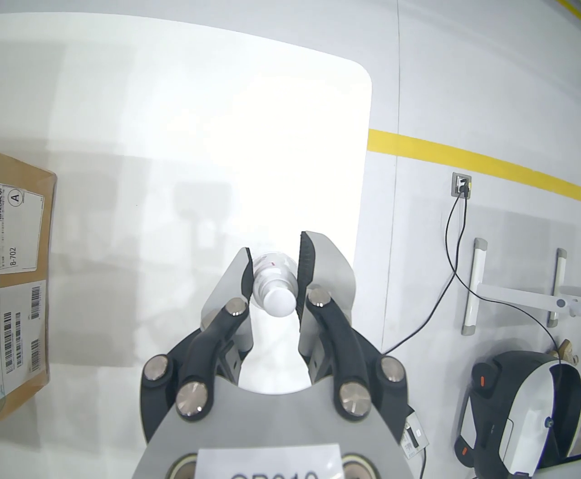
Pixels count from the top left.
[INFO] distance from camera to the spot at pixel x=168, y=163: 0.23 metres
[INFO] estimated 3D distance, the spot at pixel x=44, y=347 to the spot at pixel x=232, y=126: 0.31 metres
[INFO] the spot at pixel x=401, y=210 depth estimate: 0.94 metres
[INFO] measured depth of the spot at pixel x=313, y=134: 0.26 metres
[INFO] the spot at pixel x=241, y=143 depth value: 0.24 metres
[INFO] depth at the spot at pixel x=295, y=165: 0.26 metres
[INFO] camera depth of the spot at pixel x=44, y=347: 0.22 metres
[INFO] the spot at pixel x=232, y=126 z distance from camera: 0.24 metres
